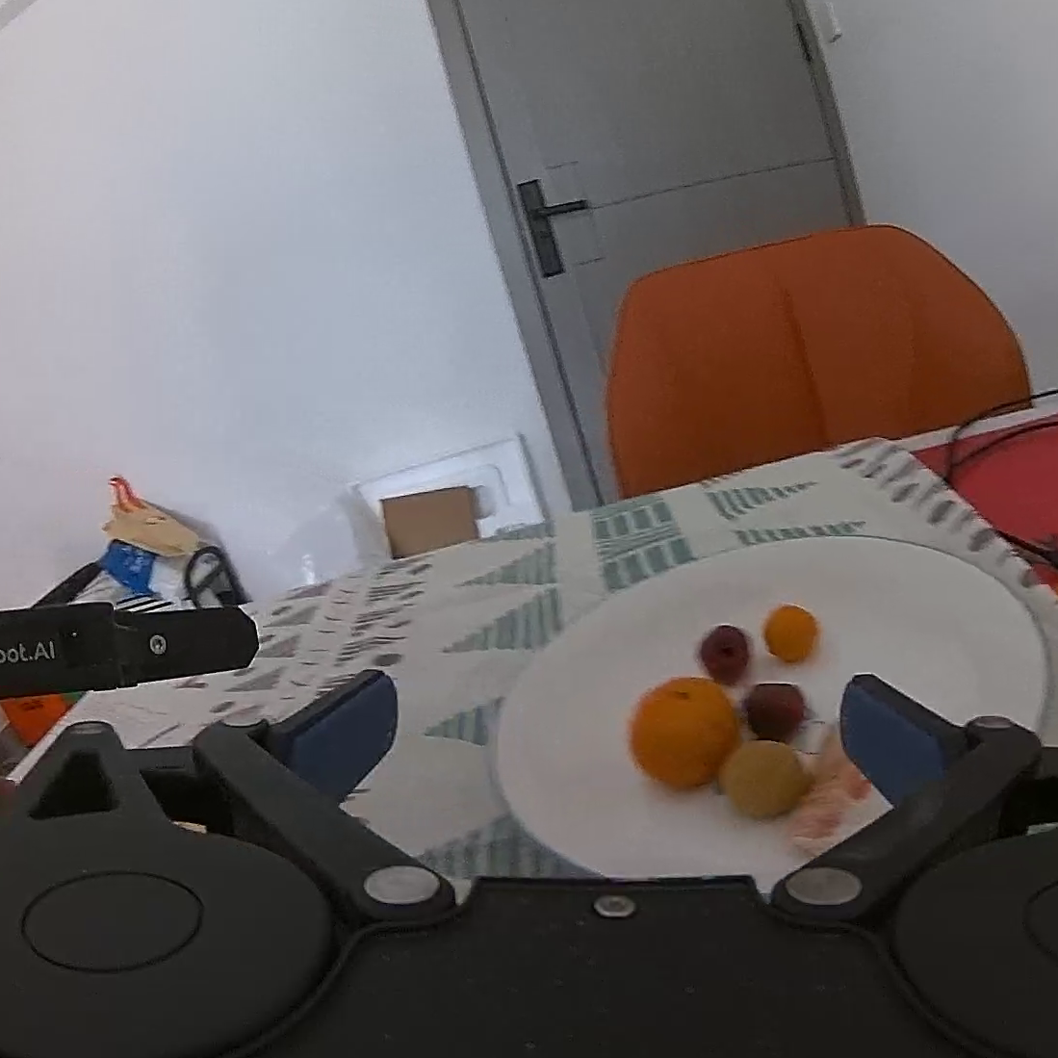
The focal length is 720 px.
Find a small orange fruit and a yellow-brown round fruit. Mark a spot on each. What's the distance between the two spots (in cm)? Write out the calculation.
Small orange fruit: at (682, 737), depth ≈ 24.2 cm
Yellow-brown round fruit: at (762, 777), depth ≈ 22.1 cm
Gap across the image ≈ 2.6 cm
Depth gap = 24.2 − 22.1 = 2.1 cm
Distance = √(gap across the image² + depth gap²) = √(2.6² + 2.1²) = 3.3 cm
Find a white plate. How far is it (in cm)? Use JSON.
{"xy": [912, 616], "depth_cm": 28.0}
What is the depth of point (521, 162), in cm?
153.4
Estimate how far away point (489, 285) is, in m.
1.64
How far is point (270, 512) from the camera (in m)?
1.80
